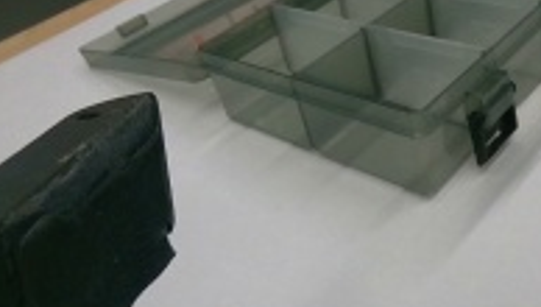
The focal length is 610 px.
What is the distance between the camera and point <467, 263>? Measure in inches. Format: JSON
=> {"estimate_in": 7.9}
Determine whether point <341, 149> is positioned farther from the camera than point <260, 294>. Format: JSON
=> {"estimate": true}
Identify the one closer to the camera: point <322, 207> or point <168, 9>. Format: JSON
=> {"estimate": "point <322, 207>"}
Report the depth value at point <442, 68>. Measure in inches. Format: JSON
=> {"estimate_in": 9.6}
For this image, is point <199, 291> less than 17 in away from the camera? Format: JSON
=> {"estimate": true}
I'm wondering how far point <199, 291> is from point <442, 68>. Measure in inches. Format: JSON
=> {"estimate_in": 5.1}
